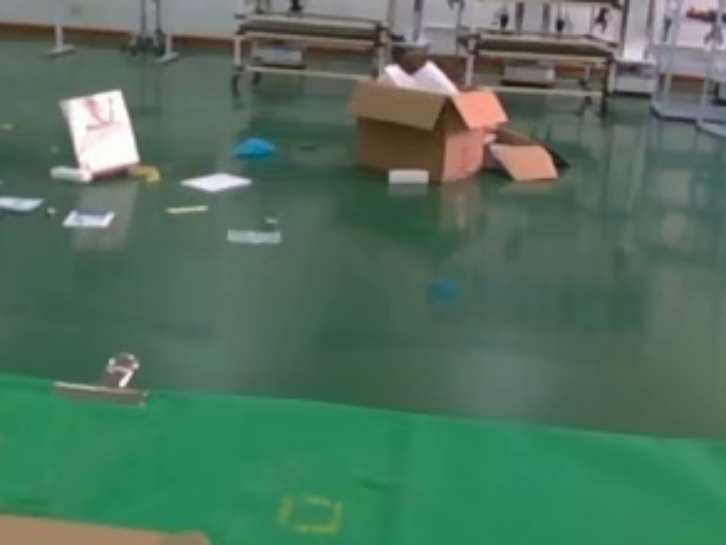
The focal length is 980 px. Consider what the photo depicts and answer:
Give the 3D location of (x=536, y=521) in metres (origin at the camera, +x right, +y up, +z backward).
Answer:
(0.115, -0.164, -0.641)

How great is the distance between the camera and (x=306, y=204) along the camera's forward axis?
158.97 inches

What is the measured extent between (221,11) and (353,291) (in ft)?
14.750

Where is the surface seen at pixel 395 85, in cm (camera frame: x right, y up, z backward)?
(14.8, 84.1, -434.5)

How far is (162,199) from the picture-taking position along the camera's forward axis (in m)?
3.974

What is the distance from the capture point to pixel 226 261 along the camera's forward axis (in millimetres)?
3353

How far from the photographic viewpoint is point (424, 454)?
717 millimetres

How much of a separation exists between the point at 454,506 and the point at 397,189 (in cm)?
371.1

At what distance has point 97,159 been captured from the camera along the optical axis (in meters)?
4.097

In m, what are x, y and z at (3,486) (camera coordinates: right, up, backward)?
(-0.234, -0.140, -0.655)

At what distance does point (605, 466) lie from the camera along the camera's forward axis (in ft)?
2.331

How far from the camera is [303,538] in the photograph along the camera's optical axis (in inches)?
24.14

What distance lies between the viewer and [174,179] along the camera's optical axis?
13.899 ft

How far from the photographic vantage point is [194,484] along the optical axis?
668 mm

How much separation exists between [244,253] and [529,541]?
288.5cm
